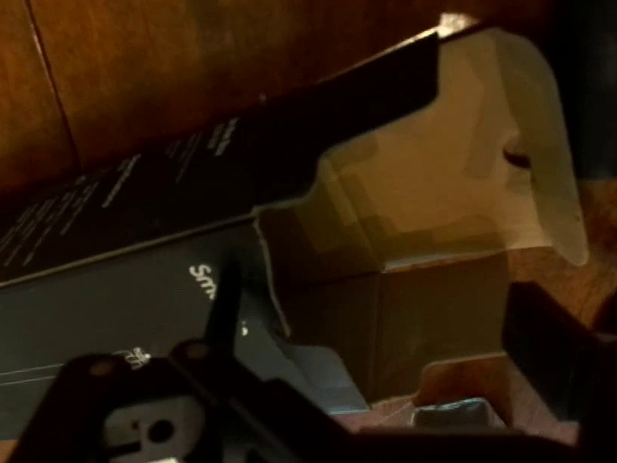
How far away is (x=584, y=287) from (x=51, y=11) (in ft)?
0.72

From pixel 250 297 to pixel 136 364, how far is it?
0.06 m

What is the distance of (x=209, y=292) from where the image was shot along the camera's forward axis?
0.16m

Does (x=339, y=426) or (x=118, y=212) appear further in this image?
(x=118, y=212)

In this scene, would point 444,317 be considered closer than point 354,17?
No

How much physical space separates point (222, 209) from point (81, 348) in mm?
79

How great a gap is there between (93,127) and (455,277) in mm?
146

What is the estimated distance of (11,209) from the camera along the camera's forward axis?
0.22 meters

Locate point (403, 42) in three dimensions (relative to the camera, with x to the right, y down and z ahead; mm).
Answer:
(28, -57, 170)

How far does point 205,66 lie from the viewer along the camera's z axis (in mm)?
186

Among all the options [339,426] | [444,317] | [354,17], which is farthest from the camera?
[444,317]

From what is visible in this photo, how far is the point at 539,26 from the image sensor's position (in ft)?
0.53

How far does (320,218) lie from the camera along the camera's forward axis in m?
0.20

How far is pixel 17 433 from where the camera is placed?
23.3cm

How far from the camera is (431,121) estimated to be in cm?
17.5

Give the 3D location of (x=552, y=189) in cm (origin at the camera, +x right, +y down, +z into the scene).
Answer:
(7.5, -1.3, 17.8)

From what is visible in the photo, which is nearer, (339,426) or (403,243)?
(339,426)

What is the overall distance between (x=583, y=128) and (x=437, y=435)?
10.4 centimetres

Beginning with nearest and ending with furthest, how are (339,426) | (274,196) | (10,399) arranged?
(339,426) < (274,196) < (10,399)

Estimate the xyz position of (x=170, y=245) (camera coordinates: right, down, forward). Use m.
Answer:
(-0.037, 0.004, 0.146)

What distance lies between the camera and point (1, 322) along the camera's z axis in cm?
17.8

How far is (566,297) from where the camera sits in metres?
0.23

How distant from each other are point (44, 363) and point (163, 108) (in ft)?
0.33
